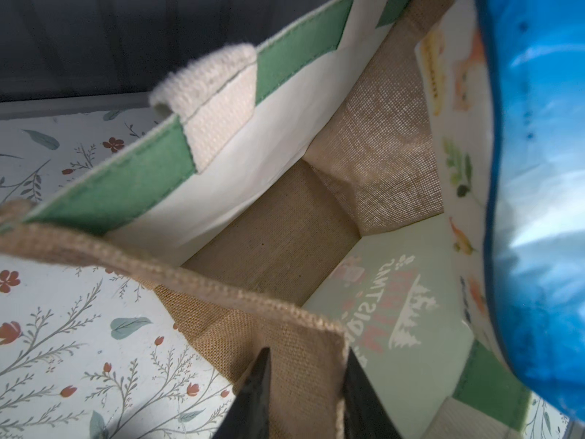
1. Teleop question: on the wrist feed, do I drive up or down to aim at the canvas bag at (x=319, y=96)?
up
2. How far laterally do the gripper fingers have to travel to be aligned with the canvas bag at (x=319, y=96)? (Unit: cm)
right by 1.0 centimeters
